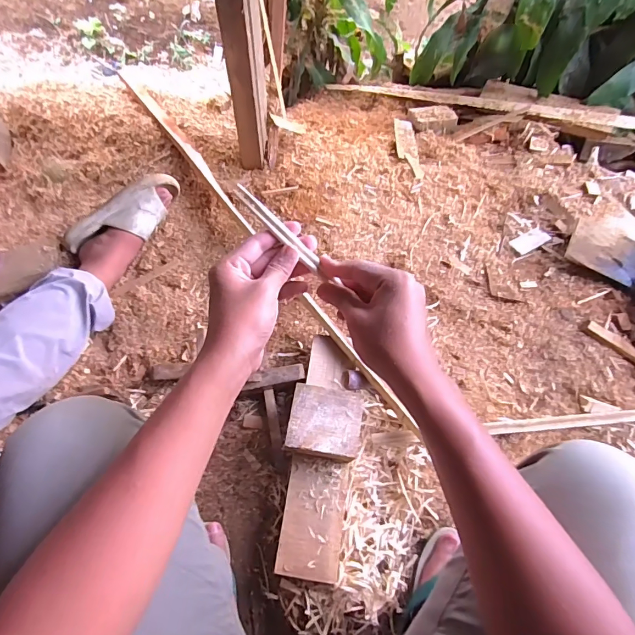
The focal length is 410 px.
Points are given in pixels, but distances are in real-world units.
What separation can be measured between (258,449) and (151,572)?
0.46 m

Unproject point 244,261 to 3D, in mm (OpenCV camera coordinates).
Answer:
(-68, -52, 388)

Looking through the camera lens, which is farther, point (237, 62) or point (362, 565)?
point (237, 62)

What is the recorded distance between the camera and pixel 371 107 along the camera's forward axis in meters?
1.30

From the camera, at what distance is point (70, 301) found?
0.83m

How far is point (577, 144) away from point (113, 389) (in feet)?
4.54

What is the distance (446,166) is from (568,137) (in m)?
0.43

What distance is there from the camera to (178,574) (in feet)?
1.20

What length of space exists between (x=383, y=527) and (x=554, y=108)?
120.2 centimetres

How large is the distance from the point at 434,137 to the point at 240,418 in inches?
35.91

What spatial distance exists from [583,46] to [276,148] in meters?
0.88

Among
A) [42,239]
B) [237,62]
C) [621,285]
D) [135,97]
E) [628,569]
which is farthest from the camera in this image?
[135,97]

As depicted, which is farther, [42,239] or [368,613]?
[42,239]

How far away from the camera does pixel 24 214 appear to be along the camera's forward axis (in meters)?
1.09

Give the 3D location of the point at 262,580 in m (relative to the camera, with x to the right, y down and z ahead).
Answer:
(-0.088, 0.425, 0.668)

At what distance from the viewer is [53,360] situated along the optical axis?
78.3cm

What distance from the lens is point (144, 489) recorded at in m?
0.31

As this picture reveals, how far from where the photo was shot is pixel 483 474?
307mm

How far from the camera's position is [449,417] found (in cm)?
31.9

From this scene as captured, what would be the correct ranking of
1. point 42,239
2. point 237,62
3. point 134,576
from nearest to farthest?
point 134,576 < point 237,62 < point 42,239

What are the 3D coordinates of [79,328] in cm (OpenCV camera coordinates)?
(-48.3, 2.2, 84.2)

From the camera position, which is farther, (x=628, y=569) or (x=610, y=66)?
(x=610, y=66)

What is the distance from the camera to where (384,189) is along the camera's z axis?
1.06 m
